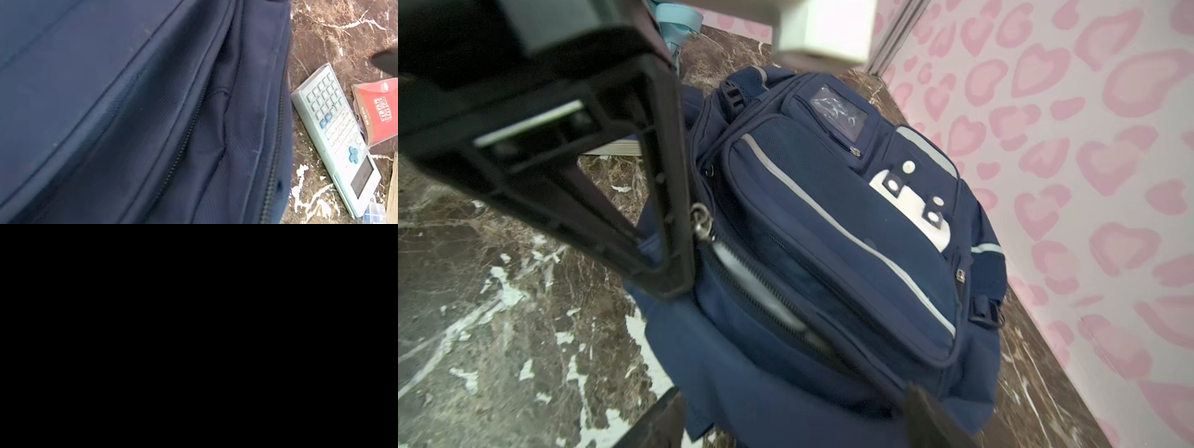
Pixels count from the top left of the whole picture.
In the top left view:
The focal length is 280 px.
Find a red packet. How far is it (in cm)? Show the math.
Location: (385, 110)
Edges: (375, 82), (394, 136)
Apparent size = √((394 − 375)² + (136 − 82)²) = 57 px
Actual size ≈ 8.6 cm
Distance = focal length × actual size / apparent size = 280 × 8.6 / 57 = 42.2 cm
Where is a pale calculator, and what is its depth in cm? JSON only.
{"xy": [337, 140], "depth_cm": 32.9}
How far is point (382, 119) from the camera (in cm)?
42.5
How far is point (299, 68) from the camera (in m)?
0.333
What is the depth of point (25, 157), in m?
0.074
